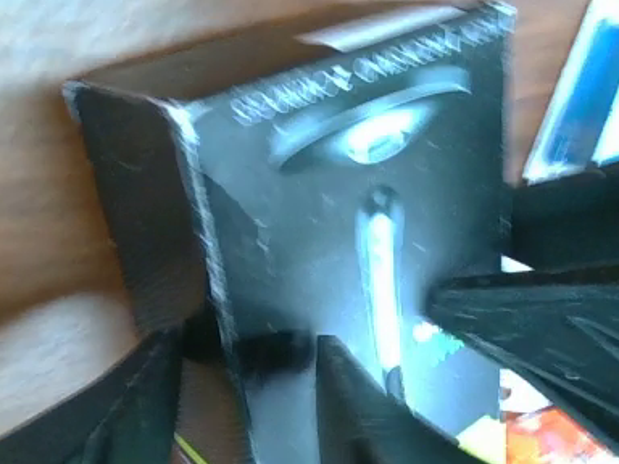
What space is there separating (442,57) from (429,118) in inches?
0.56

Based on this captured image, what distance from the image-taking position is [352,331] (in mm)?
156

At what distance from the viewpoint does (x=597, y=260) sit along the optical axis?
19.8 centimetres

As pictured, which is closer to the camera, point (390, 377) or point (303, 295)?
point (303, 295)

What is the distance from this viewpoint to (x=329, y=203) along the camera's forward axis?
139mm

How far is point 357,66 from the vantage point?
131 mm

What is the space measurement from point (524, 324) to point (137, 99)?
0.361 feet

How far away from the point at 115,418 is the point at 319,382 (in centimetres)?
4.6

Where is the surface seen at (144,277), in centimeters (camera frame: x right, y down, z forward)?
(-4.0, 1.1, 15.0)

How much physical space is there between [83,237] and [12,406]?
0.157ft

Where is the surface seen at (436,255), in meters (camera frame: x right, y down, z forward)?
(0.034, 0.006, 0.170)

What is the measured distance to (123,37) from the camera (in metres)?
0.15

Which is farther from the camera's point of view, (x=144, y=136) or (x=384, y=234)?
(x=384, y=234)

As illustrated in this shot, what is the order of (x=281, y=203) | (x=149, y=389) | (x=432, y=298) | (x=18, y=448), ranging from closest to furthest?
(x=18, y=448) < (x=149, y=389) < (x=281, y=203) < (x=432, y=298)

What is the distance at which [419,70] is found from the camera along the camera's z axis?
5.67 inches

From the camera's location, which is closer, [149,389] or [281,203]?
[149,389]

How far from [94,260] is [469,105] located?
0.10 m

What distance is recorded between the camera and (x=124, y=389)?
0.10 m

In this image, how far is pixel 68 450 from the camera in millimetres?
78

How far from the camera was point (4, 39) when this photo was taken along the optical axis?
135mm

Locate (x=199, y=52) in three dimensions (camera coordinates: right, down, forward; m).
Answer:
(-0.027, -0.044, 0.154)

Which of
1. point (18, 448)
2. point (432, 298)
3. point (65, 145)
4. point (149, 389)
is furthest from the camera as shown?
point (432, 298)
